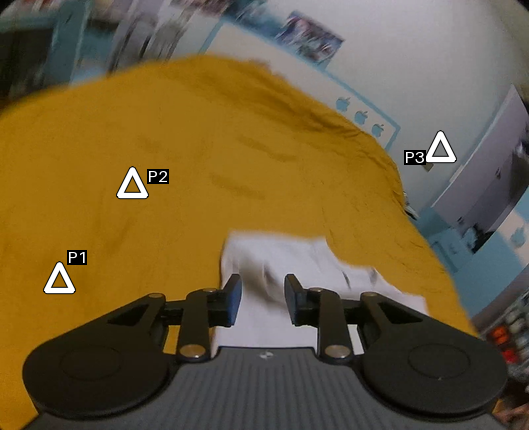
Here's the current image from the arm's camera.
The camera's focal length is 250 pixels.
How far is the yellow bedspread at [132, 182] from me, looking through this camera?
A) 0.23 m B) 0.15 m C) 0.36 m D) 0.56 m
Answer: C) 0.36 m
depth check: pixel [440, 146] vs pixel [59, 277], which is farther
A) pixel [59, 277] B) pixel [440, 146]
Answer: B) pixel [440, 146]
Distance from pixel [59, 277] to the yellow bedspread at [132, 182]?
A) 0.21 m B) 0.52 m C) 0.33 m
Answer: A) 0.21 m
